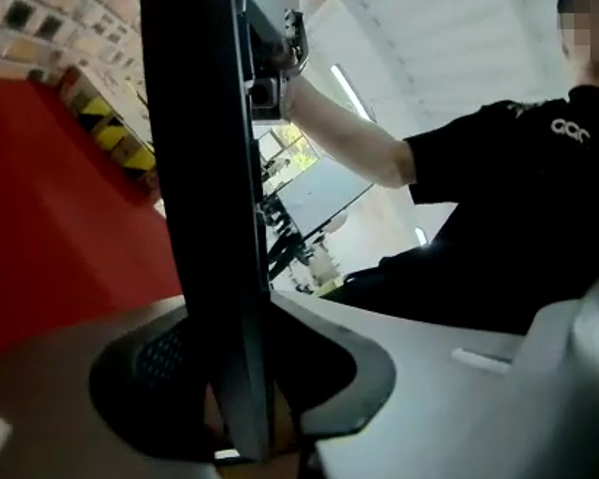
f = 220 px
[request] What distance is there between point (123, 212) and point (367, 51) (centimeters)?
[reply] 317.3 centimeters
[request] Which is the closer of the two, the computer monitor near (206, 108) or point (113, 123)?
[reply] the computer monitor near (206, 108)
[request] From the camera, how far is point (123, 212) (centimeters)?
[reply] 32.0 centimeters
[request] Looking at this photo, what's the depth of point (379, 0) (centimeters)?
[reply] 146.3 centimeters
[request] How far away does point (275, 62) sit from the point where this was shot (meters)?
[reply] 0.161 meters
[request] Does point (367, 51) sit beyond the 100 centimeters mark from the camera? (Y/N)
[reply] Y
